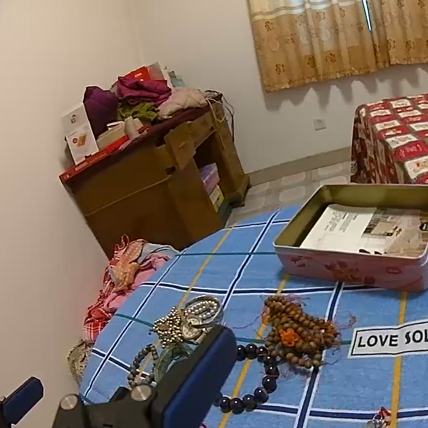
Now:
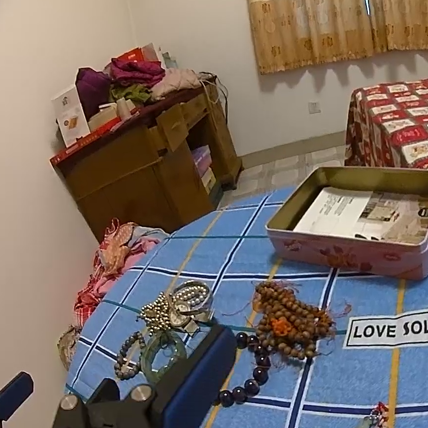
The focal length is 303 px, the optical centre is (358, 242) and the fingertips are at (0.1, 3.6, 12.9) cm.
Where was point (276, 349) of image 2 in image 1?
[284, 359]
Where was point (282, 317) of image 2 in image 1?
[290, 329]
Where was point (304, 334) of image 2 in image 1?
[311, 345]
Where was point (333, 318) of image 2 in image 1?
[338, 330]
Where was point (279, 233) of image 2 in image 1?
[286, 249]
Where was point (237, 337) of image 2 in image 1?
[247, 348]
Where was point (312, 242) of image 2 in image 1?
[318, 257]
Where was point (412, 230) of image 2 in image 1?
[414, 244]
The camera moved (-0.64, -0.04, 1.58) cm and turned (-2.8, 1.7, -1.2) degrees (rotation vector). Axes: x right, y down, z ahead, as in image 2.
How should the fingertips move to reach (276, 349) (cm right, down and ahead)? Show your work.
Match in image 1: (284, 359)
Lens distortion: too large to triangulate
Estimated depth ≈ 27.5 cm
Right of the camera ≈ -8.1 cm
Down from the camera ≈ 10.4 cm
From the fingertips = (right, down, depth) - fingertips = (-8.1, 10.4, 27.5) - (0.1, 3.6, 12.9) = (-8.2, 6.8, 14.6) cm
Is that point where the fingertips would close? no
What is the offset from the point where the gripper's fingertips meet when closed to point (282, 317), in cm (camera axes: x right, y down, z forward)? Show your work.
Match in image 1: (290, 329)
Lens distortion: small
Corrected for the turn = (290, 329) rotated by (2.8, -1.7, 1.2) degrees = (280, 312)
Disparity in y = 312 - 317 = -5 px, too small to triangulate
Estimated depth ≈ 27.1 cm
Right of the camera ≈ -7.1 cm
Down from the camera ≈ 7.0 cm
From the fingertips = (right, down, depth) - fingertips = (-7.1, 7.0, 27.1) - (0.1, 3.6, 12.9) = (-7.2, 3.4, 14.2) cm
Is that point where the fingertips would close? no
